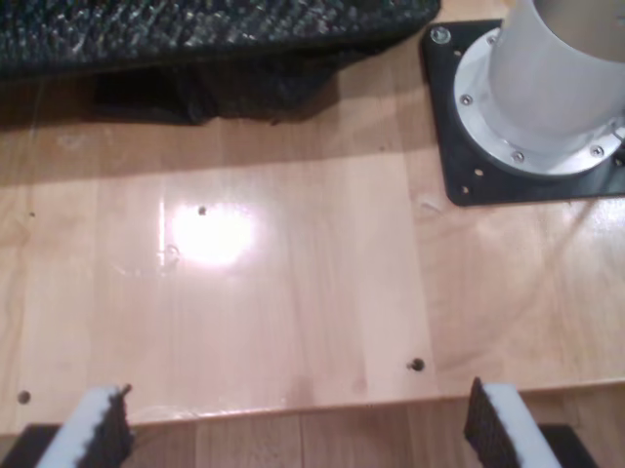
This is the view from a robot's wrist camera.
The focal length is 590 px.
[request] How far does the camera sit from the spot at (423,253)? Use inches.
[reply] 15.6
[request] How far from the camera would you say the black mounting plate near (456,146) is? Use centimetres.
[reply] 41.5
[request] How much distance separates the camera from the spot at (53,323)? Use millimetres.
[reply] 381
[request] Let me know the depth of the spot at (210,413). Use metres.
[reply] 0.364
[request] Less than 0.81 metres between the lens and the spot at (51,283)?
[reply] yes
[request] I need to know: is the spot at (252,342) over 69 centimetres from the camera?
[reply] no
